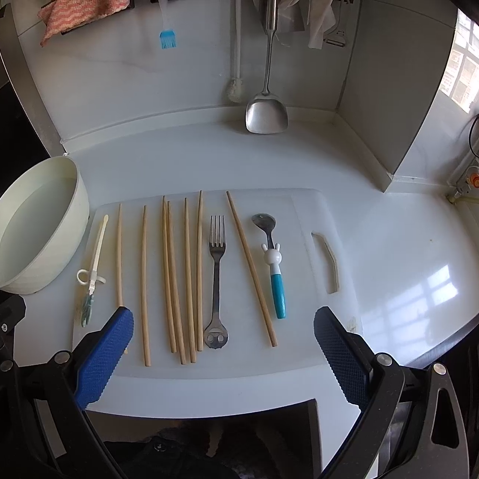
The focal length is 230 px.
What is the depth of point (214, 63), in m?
0.368
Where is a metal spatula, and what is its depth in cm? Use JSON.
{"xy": [267, 111], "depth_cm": 41.1}
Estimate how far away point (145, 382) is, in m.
0.234
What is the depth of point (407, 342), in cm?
24.1
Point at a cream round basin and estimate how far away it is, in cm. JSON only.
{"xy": [34, 237], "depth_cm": 32.2}
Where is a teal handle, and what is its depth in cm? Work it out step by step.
Location: (276, 281)
Endpoints: (275, 273), (281, 318)
Span in the image = √((281 - 275)² + (318 - 273)²) = 45 px
Real span ≈ 5.6 cm
Distance = focal length × real span / span in the image = 230 × 5.6 / 45 = 28.6 cm
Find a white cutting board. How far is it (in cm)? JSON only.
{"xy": [300, 222], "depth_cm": 33.3}
